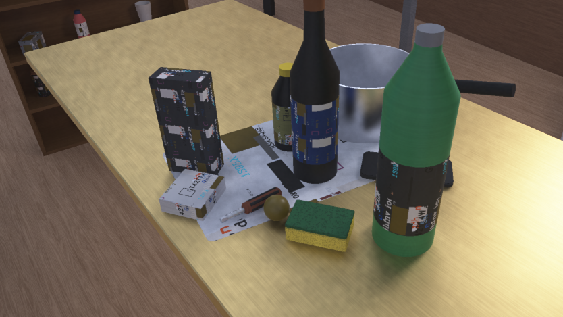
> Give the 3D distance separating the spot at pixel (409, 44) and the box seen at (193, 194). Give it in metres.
Roughly 2.132 metres.
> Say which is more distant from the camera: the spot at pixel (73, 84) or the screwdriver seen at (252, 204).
The spot at pixel (73, 84).
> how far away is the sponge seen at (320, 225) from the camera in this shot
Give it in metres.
Roughly 0.683 metres.
